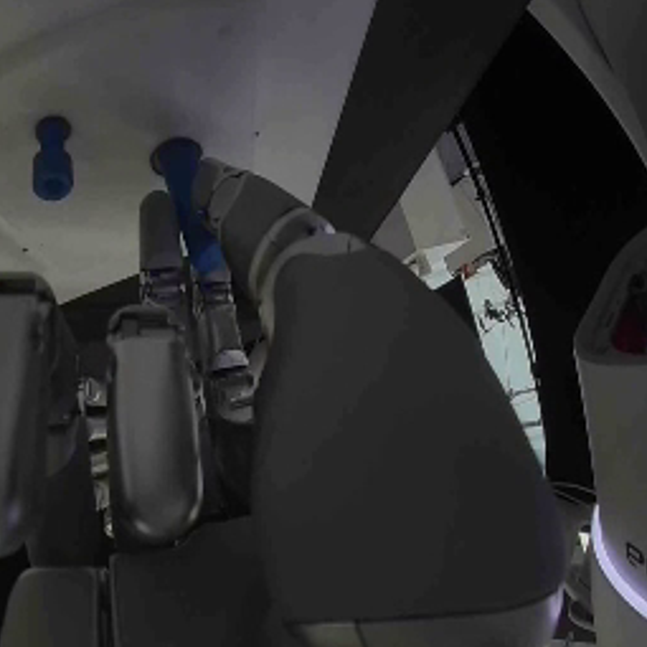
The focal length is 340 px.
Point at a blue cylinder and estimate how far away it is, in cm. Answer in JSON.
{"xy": [52, 166], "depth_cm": 8.8}
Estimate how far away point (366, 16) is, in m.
0.113
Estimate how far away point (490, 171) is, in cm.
102.8
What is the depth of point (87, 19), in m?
0.072
